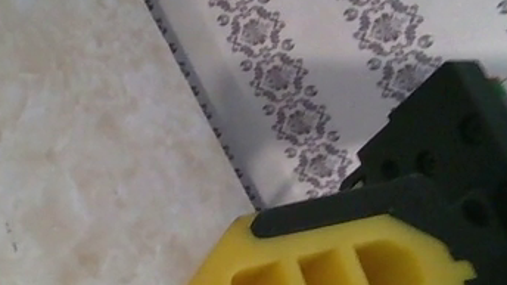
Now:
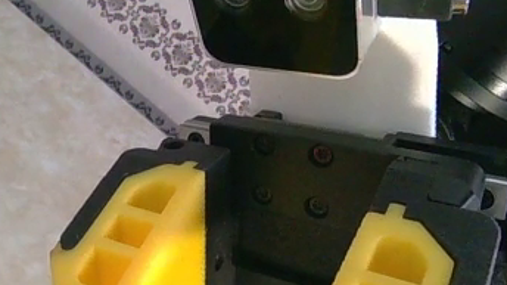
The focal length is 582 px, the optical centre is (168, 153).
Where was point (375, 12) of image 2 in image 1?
moved
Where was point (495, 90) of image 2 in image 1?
out of view
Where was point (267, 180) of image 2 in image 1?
moved
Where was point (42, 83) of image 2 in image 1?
out of view
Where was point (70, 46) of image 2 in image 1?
out of view
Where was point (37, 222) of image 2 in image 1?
out of view
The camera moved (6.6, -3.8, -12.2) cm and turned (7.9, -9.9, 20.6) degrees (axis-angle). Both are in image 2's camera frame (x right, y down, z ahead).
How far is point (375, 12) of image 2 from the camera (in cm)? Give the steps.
In image 1: it moved, so can't triangulate
Depth by eye ≈ 13.2 cm
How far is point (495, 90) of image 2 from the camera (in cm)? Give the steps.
In image 1: out of view, so can't triangulate
Depth by eye ≈ 19.3 cm
